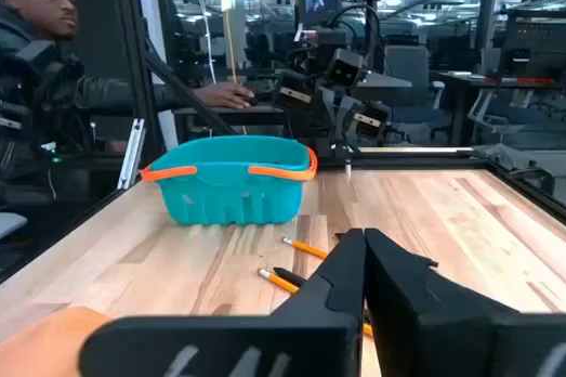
fingertips—the pen at (287, 274) distance? A rough figure will do.
=> 314 millimetres
fingertips—the orange pencil at (265, 273) distance? A rough figure will do.
=> 321 millimetres
fingertips—the teal basket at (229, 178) distance? A rough figure will do.
=> 380 millimetres
